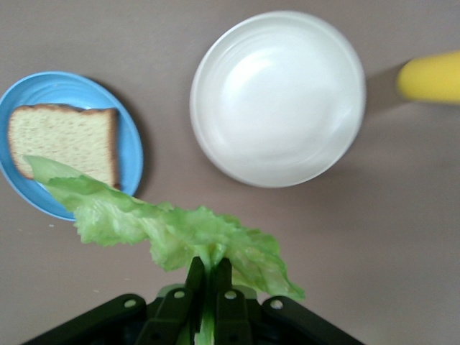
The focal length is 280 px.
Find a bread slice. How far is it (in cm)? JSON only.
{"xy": [70, 136], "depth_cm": 35.4}
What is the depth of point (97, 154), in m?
0.359
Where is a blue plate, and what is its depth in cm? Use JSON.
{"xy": [53, 86], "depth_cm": 34.6}
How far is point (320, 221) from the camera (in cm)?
39.0
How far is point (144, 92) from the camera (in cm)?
35.5
